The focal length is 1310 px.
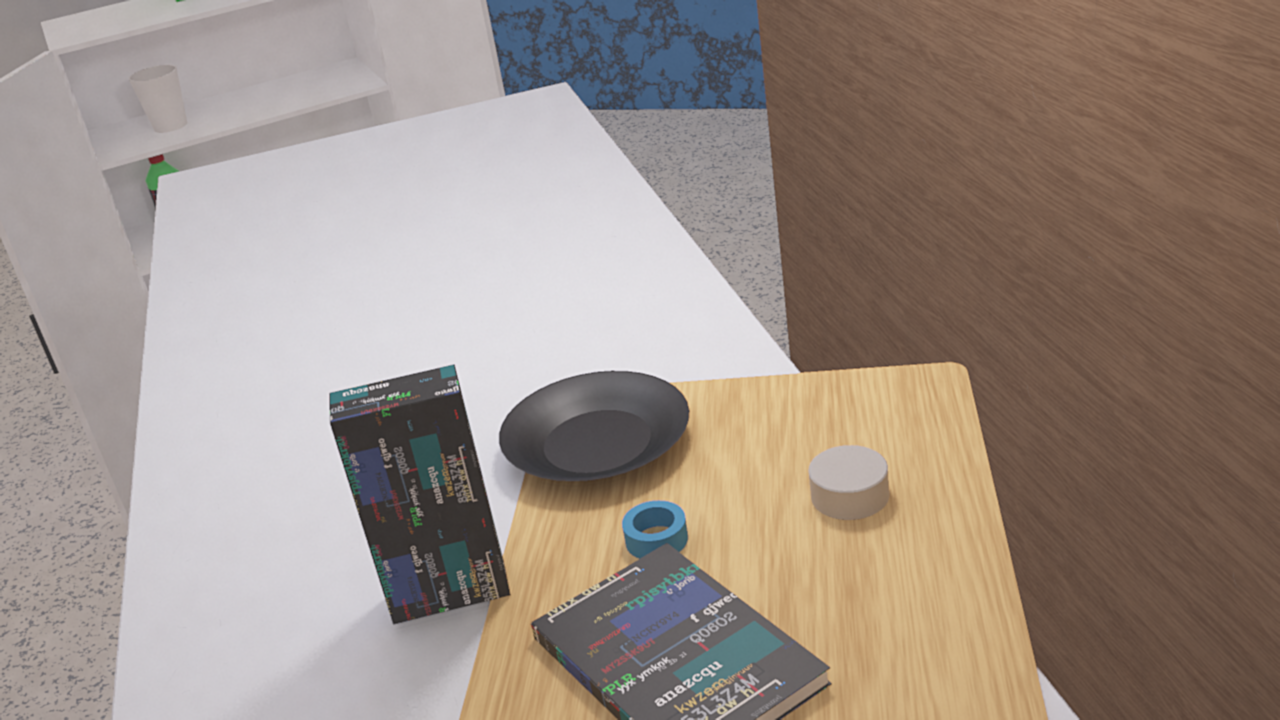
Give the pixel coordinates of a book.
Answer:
(678, 647)

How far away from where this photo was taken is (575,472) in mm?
1070

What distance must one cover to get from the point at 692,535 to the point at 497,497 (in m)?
0.176

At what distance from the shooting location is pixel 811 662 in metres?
0.839

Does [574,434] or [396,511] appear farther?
[574,434]

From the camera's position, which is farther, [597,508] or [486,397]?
[486,397]

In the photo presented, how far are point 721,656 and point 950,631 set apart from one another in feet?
0.502

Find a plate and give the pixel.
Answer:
(594, 425)

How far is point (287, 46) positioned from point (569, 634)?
2.083 metres

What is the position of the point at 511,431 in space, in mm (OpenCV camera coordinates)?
(-109, 60, 1110)

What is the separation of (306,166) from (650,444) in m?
0.891

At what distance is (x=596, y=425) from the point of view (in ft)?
3.694

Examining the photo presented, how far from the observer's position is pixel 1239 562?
1130mm

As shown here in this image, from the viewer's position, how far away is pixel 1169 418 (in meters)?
1.177

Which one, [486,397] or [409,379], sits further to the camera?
[486,397]

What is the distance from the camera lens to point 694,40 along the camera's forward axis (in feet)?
13.006

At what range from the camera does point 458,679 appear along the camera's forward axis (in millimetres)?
895

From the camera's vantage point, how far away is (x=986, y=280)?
4.790 ft

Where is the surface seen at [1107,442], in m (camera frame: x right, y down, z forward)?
(0.461, 0.081, 1.295)
